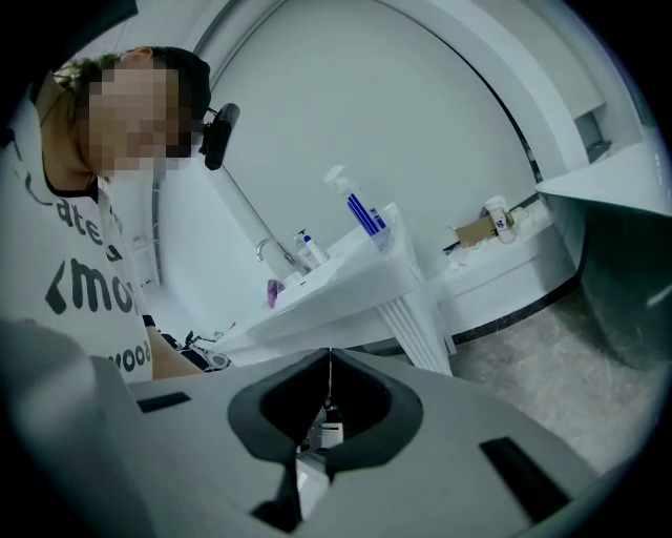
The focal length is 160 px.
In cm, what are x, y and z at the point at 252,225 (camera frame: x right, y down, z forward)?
(-54.4, -31.6, 97.0)

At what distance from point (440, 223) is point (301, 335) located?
77.6 cm

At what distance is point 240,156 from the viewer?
0.846 metres

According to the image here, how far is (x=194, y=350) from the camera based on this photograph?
1.084m

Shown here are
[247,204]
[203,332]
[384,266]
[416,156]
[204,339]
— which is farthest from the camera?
[203,332]

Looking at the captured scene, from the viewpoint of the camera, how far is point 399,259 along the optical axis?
15.4 centimetres

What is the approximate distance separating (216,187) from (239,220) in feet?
0.993

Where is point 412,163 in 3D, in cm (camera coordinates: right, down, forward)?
(35.2, -49.4, 59.3)

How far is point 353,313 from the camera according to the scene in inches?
7.85

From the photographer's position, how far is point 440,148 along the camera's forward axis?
20.30 inches

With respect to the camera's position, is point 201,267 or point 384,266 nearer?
point 384,266

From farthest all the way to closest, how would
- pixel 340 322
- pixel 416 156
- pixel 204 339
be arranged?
pixel 204 339 → pixel 416 156 → pixel 340 322

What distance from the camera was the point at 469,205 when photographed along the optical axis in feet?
1.896

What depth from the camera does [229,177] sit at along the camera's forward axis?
3.117 ft

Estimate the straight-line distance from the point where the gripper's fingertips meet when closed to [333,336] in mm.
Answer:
190

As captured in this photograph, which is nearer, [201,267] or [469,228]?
[469,228]

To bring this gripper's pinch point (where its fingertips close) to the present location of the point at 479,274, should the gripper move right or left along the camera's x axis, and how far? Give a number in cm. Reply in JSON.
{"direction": "right", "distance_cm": 62.1}

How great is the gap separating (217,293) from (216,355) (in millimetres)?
624

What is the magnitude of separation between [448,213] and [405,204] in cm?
21.6

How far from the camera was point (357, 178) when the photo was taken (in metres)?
0.705

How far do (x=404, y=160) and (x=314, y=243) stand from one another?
56.1cm

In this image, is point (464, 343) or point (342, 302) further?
point (464, 343)

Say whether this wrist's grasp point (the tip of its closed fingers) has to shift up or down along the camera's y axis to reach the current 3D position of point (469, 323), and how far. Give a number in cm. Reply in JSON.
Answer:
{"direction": "down", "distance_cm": 19.8}

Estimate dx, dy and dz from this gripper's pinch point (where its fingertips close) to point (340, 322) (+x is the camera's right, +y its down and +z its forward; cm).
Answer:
(1.8, 3.0, 15.6)

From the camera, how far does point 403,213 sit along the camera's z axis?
0.714 m

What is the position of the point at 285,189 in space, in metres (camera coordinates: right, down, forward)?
(-0.292, -0.495, 0.862)

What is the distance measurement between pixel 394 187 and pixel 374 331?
0.689m
